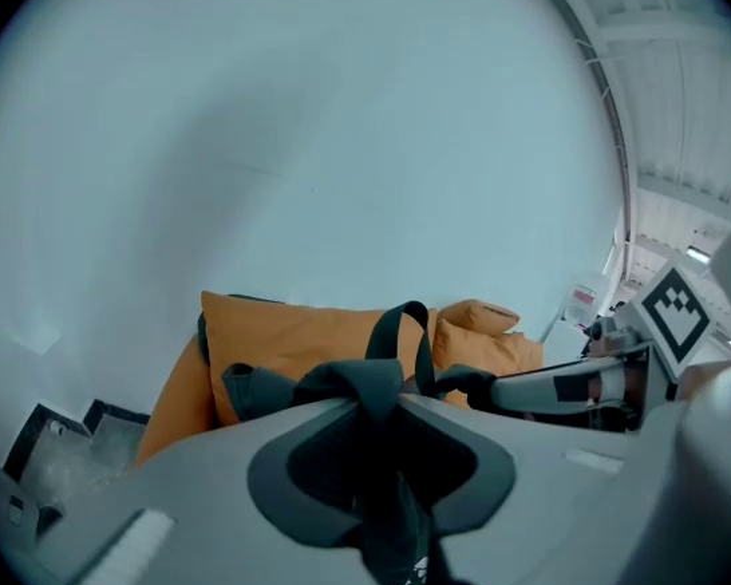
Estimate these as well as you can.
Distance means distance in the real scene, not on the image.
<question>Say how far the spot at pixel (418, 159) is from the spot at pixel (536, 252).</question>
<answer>837 mm</answer>
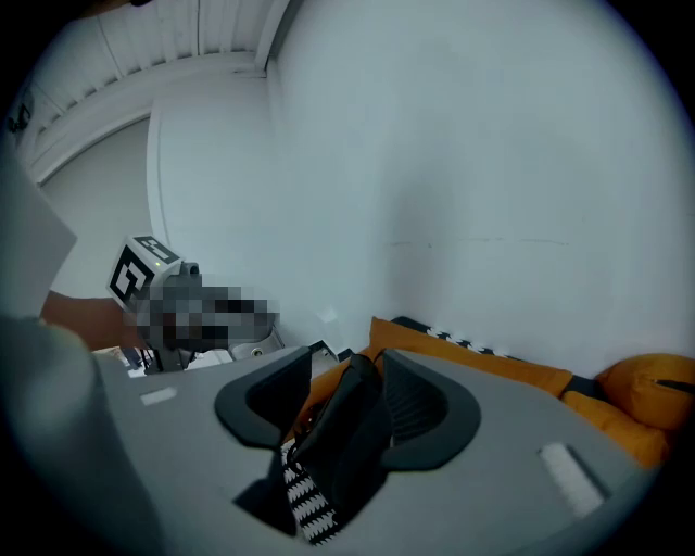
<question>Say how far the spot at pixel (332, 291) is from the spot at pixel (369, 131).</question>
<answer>893 mm</answer>
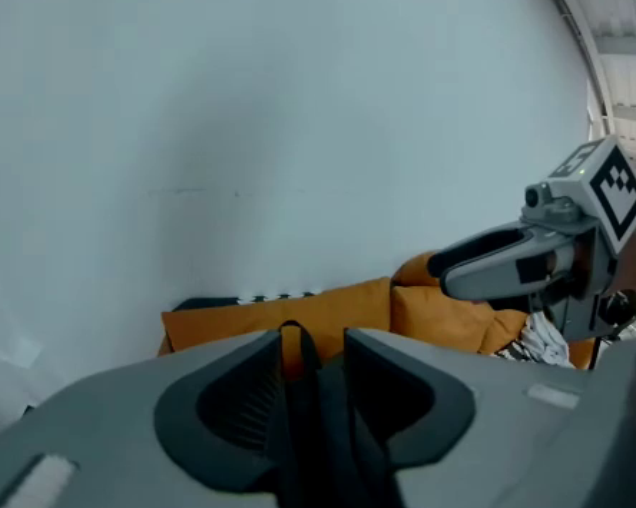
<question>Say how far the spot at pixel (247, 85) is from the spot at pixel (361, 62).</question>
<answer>308 mm</answer>
